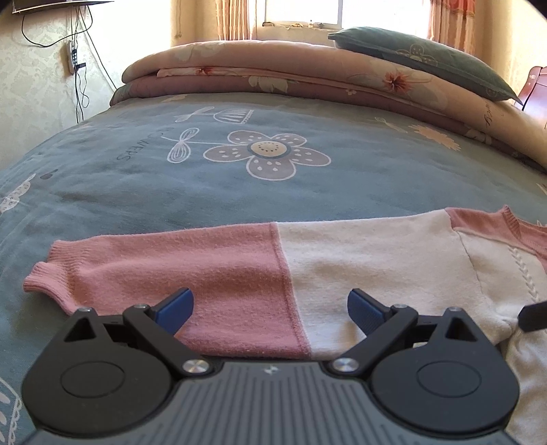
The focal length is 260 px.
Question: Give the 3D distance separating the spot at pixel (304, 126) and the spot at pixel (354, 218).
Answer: about 27.9 centimetres

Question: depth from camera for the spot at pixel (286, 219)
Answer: about 23.3 centimetres

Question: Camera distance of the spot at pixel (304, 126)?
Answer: about 44.8 centimetres

